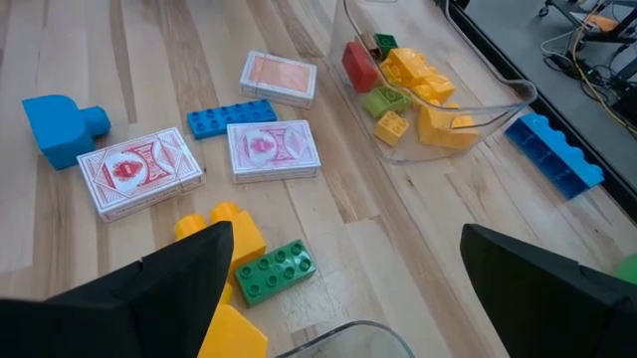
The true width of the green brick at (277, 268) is 3.3 cm.
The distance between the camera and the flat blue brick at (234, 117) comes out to 36.8 cm.
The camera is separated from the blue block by 29.0 cm.
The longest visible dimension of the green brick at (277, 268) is 6.5 cm.
